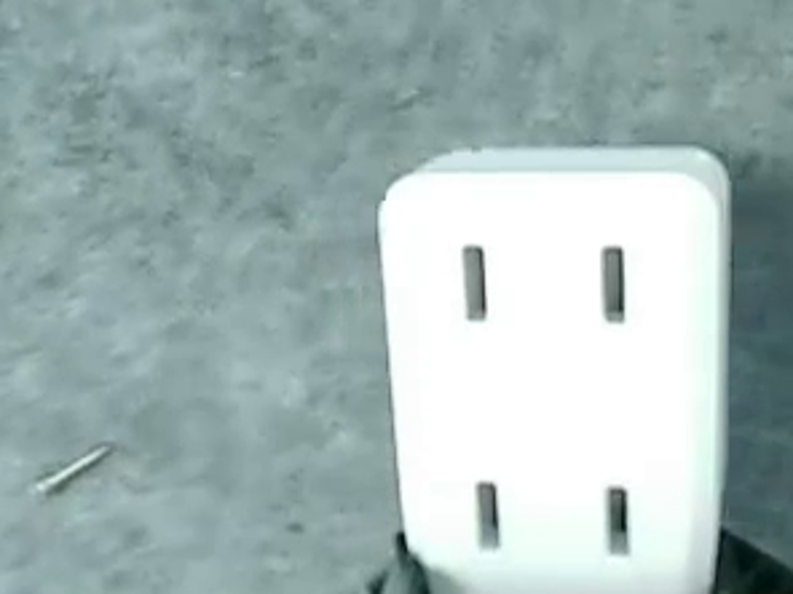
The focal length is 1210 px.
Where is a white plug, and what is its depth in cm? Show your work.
Location: (555, 276)
Edges: (395, 430), (724, 430)
Apparent size = 724 − 395 = 329 px
Real size ≈ 3.0 cm
Distance = focal length × real size / apparent size = 1210 × 3.0 / 329 = 11.0 cm
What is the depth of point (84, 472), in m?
0.145
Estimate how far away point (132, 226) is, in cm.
14.4
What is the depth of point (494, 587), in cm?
11.7
